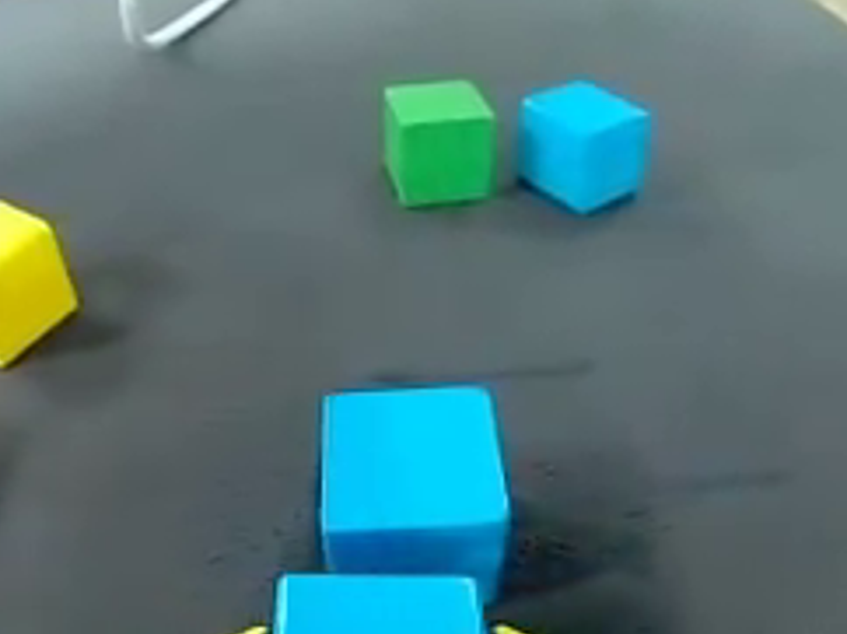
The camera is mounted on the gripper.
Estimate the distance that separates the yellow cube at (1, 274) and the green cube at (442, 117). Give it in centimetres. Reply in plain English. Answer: My estimate is 13.5 centimetres.
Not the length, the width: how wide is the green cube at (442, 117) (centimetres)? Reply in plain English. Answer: roughly 3.3 centimetres
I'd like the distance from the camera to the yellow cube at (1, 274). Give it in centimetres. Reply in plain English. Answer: The yellow cube at (1, 274) sits about 17.1 centimetres away.
